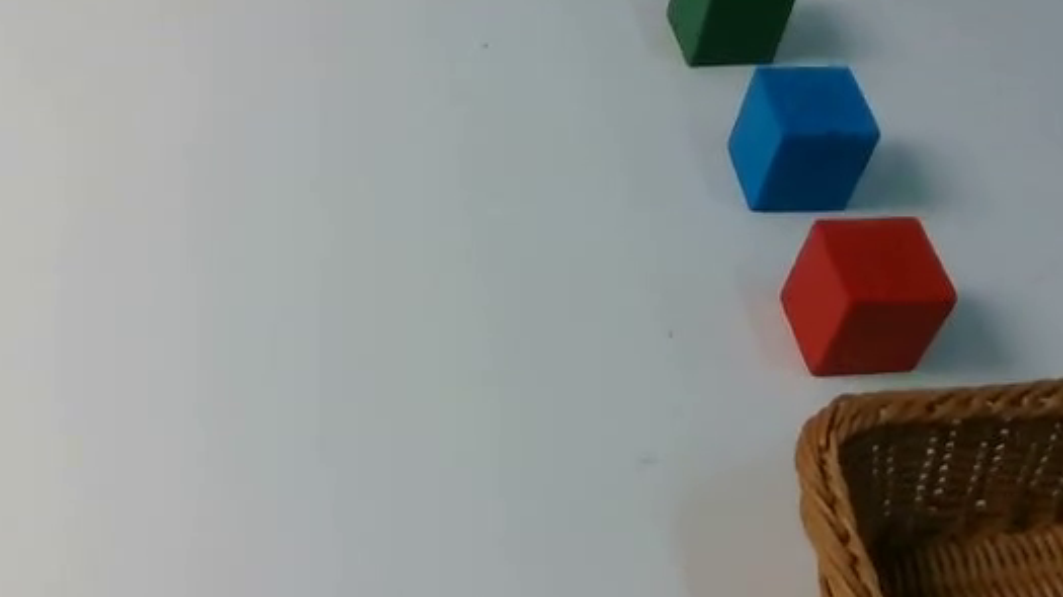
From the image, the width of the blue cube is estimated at 7cm.
